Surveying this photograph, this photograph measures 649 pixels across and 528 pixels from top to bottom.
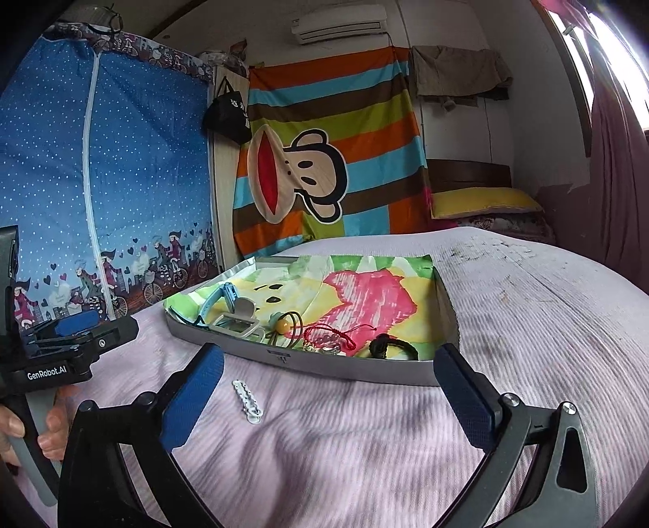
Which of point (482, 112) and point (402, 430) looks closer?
point (402, 430)

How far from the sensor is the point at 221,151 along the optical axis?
1304mm

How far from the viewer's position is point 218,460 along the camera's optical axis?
12.7 cm

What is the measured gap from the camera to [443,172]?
4.838 ft

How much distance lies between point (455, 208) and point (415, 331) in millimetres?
1073

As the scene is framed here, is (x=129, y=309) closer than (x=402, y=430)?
No

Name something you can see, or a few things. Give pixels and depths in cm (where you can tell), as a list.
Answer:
- watch [225, 298]
- yellow bead [282, 324]: 28.7 cm
- white clip [248, 400]: 20.0 cm

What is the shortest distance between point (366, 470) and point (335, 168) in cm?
165.5

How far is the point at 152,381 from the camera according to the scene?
0.635 feet

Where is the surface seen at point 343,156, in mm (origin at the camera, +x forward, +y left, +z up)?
(1550, -117, 791)

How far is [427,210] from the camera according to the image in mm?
1270

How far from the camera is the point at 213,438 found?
0.481 ft

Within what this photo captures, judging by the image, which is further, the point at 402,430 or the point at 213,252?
the point at 213,252

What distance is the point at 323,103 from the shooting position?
1.483m

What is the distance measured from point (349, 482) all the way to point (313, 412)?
7.9cm

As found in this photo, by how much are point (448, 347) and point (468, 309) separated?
23.0 cm

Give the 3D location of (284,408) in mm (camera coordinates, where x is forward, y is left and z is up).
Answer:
(198, 38, -120)

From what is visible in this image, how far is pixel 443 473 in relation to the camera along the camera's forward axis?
0.360 ft
